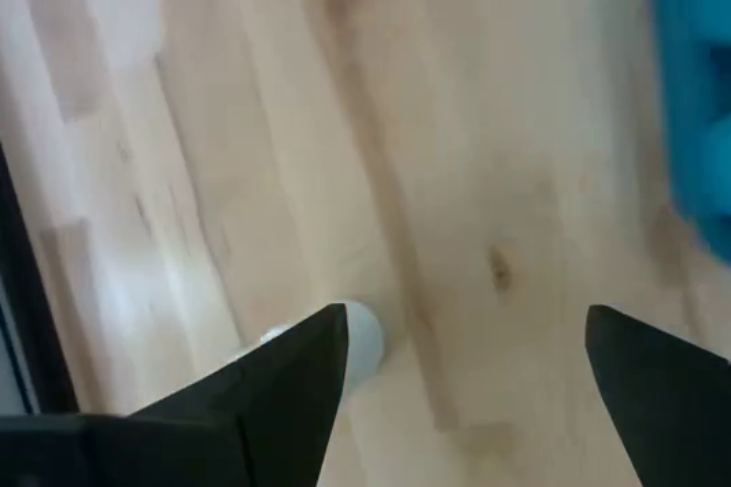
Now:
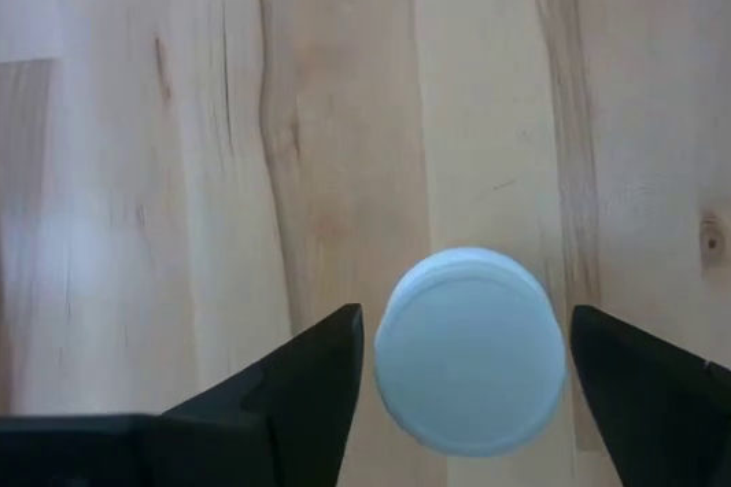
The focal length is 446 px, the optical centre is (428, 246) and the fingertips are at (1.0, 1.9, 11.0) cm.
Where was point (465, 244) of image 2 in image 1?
[337, 298]
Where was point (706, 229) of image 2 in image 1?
[495, 265]
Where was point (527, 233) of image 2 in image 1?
[374, 284]
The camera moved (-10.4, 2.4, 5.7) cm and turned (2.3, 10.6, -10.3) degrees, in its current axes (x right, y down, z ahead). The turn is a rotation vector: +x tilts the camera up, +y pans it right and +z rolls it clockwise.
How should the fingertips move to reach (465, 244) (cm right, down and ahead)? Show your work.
In image 1: (337, 298)
Lens distortion: small
Corrected for the turn = (337, 298) rotated by (-2.3, -10.6, 10.3) degrees = (236, 294)
Parallax in x = 236 - 465 = -229 px
Pixels from centre = 236 - 428 = -192 px
Depth = (focal length · move right - pixels from centre · move ahead) / parallax = (446 · (-10.4) - (-192) · 5.7) / (-229) = (-4638.4 - (-1094.4)) / (-229) = -3544 / (-229) = 15.5 cm
Right of the camera = (x - centre x) · depth / focal length = (465 - 428) · 15.5 / 446 = 1.3 cm
Down from the camera = (y - centre y) · depth / focal length = (244 - 246) · 15.5 / 446 = -0.1 cm
Offset = (right, down, depth) - fingertips = (1.3, -0.1, 15.5) - (1.0, 1.9, 11.0) = (0.3, -2.0, 4.5) cm
Would closing now pinch that exact spot? no
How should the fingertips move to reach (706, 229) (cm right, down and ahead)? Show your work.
In image 1: (495, 265)
Lens distortion: small
Corrected for the turn = (495, 265) rotated by (-2.3, -10.6, 10.3) degrees = (406, 287)
Parallax in x = 406 - 706 = -300 px
Pixels from centre = 406 - 428 = -22 px
Depth = (focal length · move right - pixels from centre · move ahead) / parallax = (446 · (-10.4) - (-22) · 5.7) / (-300) = (-4638.4 - (-125.4)) / (-300) = -4513 / (-300) = 15.0 cm
Right of the camera = (x - centre x) · depth / focal length = (706 - 428) · 15.0 / 446 = 9.3 cm
Down from the camera = (y - centre y) · depth / focal length = (229 - 246) · 15.0 / 446 = -0.6 cm
Offset = (right, down, depth) - fingertips = (9.3, -0.6, 15.0) - (1.0, 1.9, 11.0) = (8.3, -2.5, 4.0) cm
Would closing now pinch that exact spot? no
